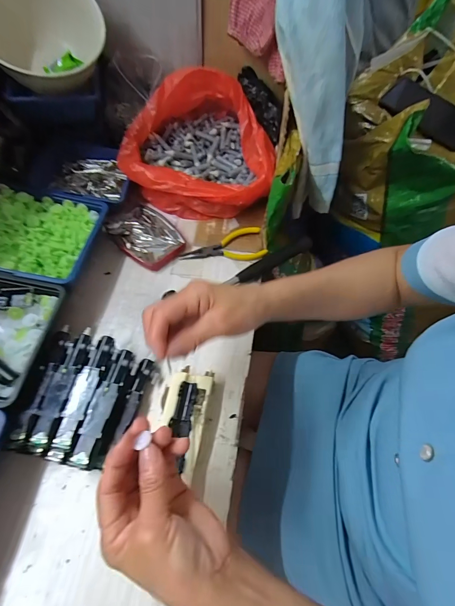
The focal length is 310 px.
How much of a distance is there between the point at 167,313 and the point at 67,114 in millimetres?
403

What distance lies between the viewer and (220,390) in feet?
1.193

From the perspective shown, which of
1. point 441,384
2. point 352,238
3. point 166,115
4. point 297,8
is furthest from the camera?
point 352,238

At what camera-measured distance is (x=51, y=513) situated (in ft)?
0.998

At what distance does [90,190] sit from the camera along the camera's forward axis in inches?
19.22

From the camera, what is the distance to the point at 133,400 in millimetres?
338

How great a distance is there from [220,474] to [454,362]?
0.782 feet

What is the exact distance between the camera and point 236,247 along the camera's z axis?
47.6 cm

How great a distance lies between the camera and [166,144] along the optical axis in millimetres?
541

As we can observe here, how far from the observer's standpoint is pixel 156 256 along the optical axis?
0.467m

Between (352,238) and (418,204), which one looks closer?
(418,204)

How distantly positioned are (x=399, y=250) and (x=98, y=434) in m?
0.376

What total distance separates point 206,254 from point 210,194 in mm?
87

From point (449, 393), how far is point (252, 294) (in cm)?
16.8

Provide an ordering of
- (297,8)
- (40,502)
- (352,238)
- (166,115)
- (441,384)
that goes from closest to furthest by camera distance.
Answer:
(441,384), (40,502), (297,8), (166,115), (352,238)

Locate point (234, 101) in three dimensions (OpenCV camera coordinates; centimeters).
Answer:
(1.0, -31.7, 49.4)

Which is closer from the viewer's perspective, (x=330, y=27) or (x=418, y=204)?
(x=330, y=27)

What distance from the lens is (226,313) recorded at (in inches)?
10.49

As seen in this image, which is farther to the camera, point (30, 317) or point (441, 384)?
point (30, 317)

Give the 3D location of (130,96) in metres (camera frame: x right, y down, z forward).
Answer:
(-0.166, -0.354, 0.538)

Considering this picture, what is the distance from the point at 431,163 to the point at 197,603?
0.586 meters

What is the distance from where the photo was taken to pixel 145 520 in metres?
0.198

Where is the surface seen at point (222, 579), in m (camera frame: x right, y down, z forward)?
(-0.003, 0.179, 0.203)
